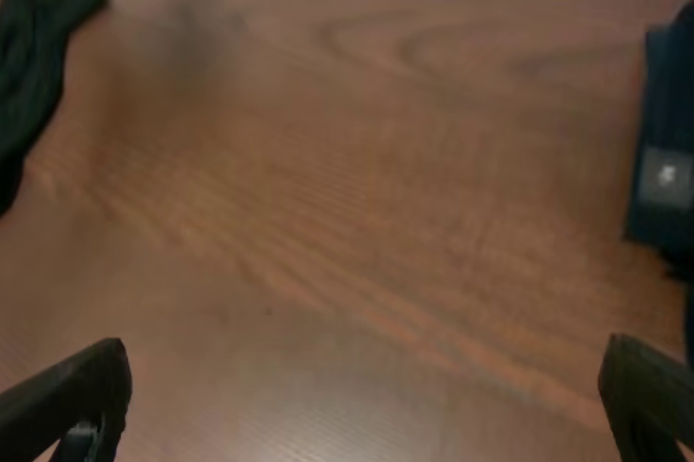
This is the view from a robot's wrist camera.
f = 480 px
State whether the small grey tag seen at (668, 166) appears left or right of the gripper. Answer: right
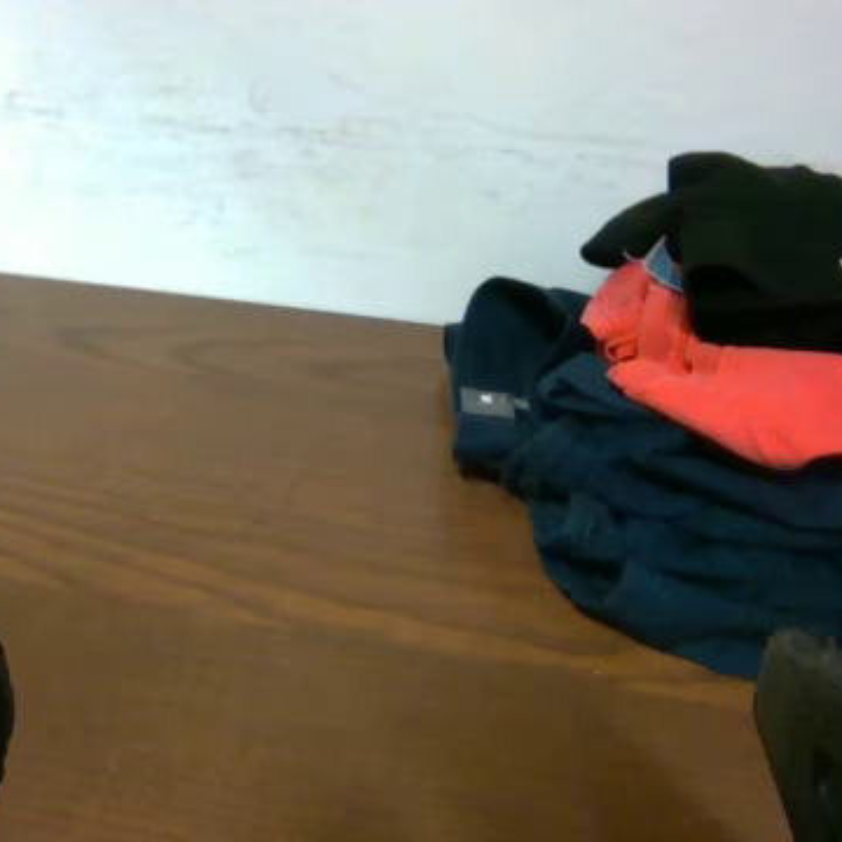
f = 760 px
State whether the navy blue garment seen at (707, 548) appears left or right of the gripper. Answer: right
